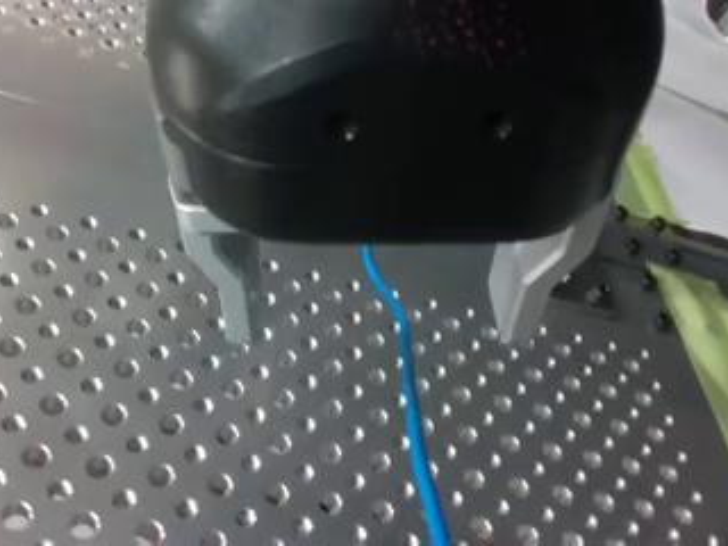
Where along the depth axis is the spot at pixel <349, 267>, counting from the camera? 0.330 metres
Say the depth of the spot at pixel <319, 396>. 0.273 metres
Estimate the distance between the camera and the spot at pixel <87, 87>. 0.350 metres
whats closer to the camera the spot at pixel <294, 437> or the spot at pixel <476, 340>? the spot at pixel <294, 437>
